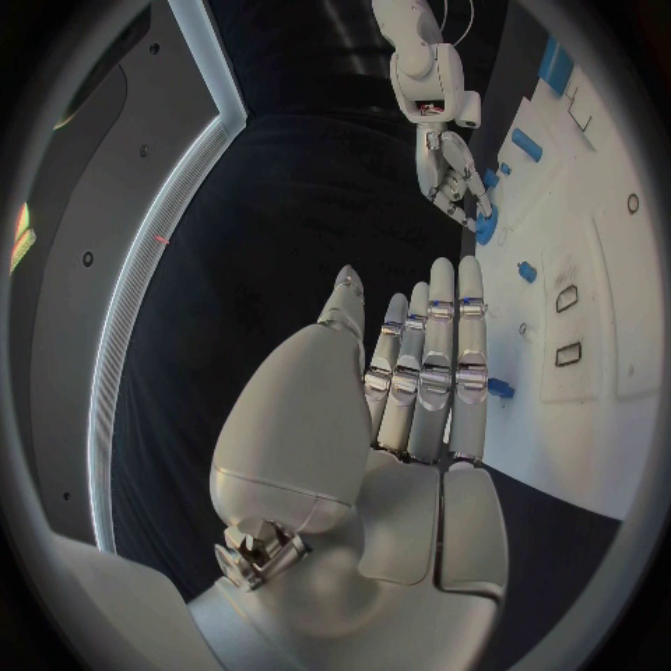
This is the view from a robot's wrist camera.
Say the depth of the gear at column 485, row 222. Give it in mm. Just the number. 248
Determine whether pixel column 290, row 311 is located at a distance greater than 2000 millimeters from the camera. No
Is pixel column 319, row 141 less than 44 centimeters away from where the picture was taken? No
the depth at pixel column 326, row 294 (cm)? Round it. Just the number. 65
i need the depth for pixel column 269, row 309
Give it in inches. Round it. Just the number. 26
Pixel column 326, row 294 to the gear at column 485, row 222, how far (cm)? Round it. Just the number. 51
